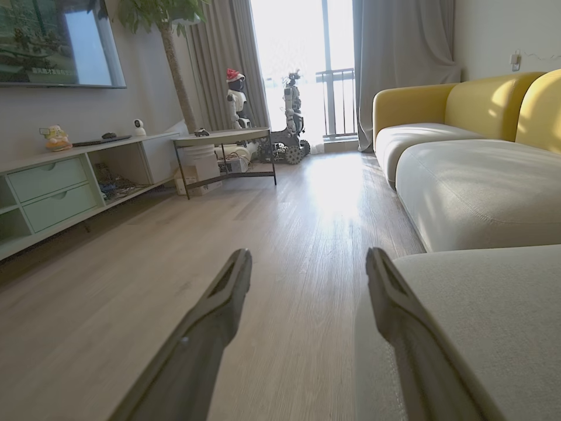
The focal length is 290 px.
Input: The spot at column 496, row 189: less than 100 centimetres from camera?
Output: yep
Input: At what distance from the camera does the spot at column 152, row 120 appear? A rough figure will do. Spell it out.
Output: two hundred sixty-nine centimetres
Input: Please report the distance between the lens and the spot at column 364, row 24. A rough figure will do. Spell it out.
Output: three hundred ten centimetres
Input: Need the farther of the spot at column 387, row 40 and the spot at column 304, row 93 from the camera.
Output: the spot at column 304, row 93
Input: distance camera the spot at column 189, row 183
A rough figure will do. Spell it out.
Output: two hundred thirty-six centimetres
Input: what's the real distance the spot at column 387, row 40 to the spot at column 304, row 93
A rough figure will do. Spell it out.
Output: one hundred ten centimetres
Input: How far is the spot at column 99, row 20 from me, looking through this camera? A rough figure will do. Spell it out.
Output: two hundred nineteen centimetres
